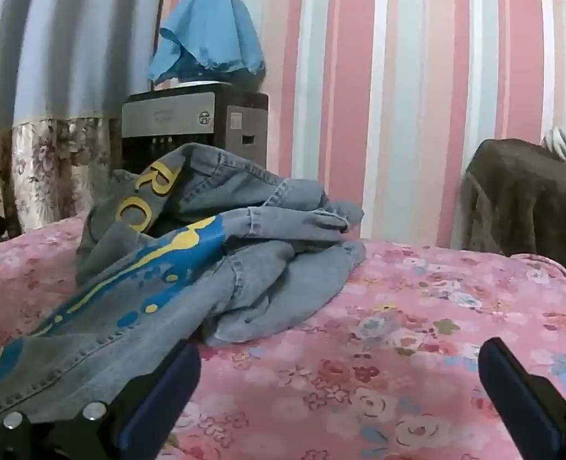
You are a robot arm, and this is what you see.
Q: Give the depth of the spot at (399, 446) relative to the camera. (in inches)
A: 6.5 in.
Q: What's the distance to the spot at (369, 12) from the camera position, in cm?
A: 85.1 cm.
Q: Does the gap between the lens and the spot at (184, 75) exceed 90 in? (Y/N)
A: N.
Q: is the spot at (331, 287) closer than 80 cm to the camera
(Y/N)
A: Y.
